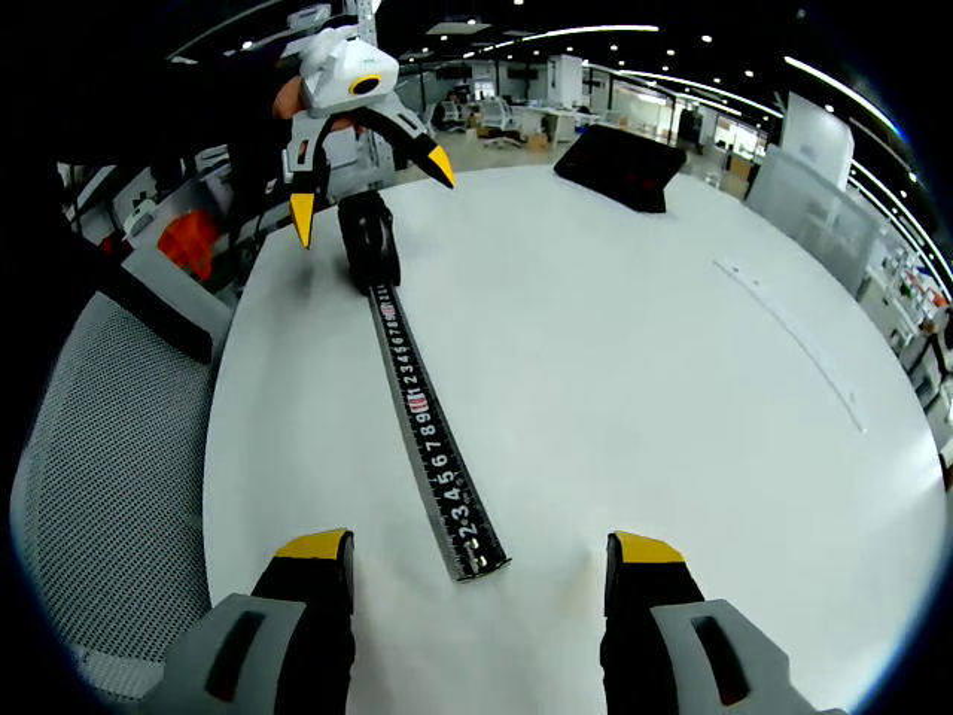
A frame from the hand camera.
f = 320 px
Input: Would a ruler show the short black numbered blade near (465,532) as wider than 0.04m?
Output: No.
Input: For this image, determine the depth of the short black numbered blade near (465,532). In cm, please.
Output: About 13cm.
